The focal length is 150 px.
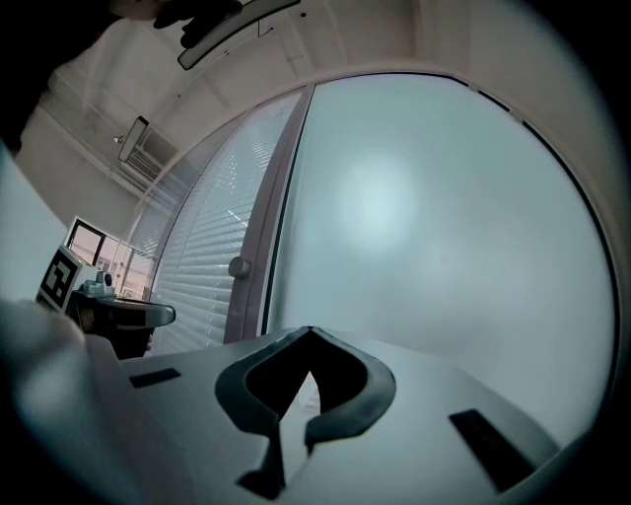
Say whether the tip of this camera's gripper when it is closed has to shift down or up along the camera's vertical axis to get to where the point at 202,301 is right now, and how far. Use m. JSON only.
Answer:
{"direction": "down", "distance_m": 0.039}

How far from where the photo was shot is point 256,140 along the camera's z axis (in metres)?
0.416

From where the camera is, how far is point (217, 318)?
212 millimetres

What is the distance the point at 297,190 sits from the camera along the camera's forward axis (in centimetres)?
27.4

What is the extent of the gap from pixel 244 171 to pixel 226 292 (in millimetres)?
318

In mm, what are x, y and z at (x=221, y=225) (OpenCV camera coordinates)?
(-204, -61, 293)

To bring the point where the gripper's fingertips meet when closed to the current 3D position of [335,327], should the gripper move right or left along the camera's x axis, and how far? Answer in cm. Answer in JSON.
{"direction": "right", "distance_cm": 3.3}

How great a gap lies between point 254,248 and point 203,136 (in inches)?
64.09

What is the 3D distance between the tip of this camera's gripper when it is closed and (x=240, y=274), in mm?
129

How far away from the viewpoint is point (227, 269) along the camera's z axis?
240 millimetres

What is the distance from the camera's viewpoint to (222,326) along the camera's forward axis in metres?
0.203

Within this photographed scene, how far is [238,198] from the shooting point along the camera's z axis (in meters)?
0.307

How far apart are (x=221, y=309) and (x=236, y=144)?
0.613 metres

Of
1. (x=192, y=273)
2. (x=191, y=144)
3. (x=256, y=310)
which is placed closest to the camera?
(x=256, y=310)

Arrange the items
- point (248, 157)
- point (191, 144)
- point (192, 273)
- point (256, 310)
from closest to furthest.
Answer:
point (256, 310)
point (192, 273)
point (248, 157)
point (191, 144)

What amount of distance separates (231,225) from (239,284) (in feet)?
0.489

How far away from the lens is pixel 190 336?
21.9 cm

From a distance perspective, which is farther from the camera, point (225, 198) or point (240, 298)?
point (225, 198)

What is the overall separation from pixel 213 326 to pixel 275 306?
127 millimetres

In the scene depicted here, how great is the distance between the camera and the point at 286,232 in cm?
24.3

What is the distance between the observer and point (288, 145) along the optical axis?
303 millimetres

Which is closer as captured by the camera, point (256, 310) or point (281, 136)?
point (256, 310)

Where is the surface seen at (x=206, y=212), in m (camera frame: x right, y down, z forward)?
(-0.290, -0.109, 0.342)

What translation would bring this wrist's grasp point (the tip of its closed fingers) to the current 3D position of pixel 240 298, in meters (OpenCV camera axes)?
(-0.093, 0.008, 0.077)

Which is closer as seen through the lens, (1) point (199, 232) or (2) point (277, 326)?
(2) point (277, 326)

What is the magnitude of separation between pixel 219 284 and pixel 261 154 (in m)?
0.351

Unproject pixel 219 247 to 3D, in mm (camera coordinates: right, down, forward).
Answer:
(-191, -12, 269)
